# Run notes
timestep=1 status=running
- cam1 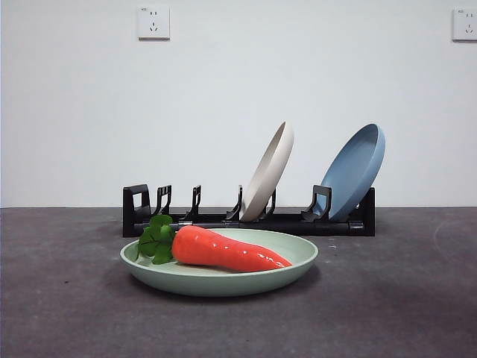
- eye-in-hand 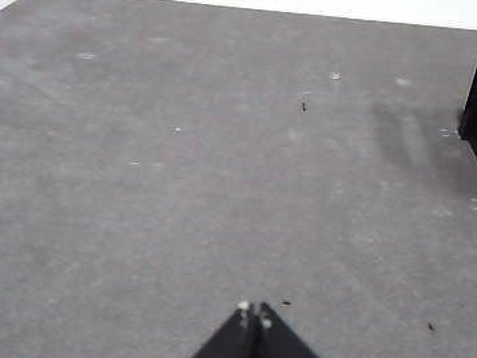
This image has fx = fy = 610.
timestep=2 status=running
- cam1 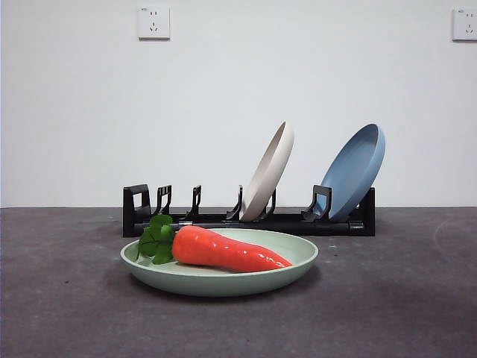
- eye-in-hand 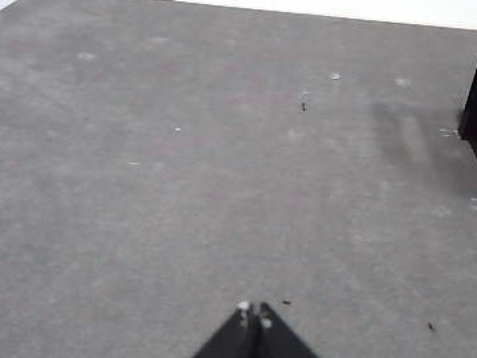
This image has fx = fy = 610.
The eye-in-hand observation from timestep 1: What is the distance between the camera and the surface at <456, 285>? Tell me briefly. Around 32.3 cm.
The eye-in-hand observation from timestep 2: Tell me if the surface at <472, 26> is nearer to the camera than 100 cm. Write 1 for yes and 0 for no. 1
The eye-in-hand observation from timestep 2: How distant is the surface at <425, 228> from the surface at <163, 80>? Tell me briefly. About 27.1 cm, straight-line.
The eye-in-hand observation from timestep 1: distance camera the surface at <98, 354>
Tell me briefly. The camera is 26.8 cm from the surface at <98, 354>.
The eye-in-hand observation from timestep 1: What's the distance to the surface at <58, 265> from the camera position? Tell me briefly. Approximately 31.7 cm.
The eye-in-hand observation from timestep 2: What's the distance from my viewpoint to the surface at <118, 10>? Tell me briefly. Roughly 70.1 cm from the viewpoint.
